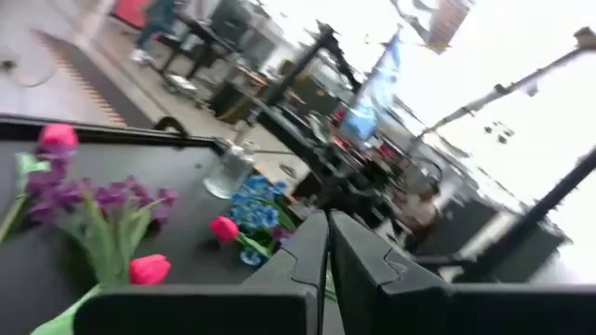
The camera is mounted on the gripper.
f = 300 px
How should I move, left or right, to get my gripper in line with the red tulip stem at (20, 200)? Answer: Left.
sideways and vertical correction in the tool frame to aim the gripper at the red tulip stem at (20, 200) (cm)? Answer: Left: 29.8 cm, down: 7.8 cm.
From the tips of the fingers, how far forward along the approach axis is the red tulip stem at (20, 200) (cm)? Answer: 17.9 cm.
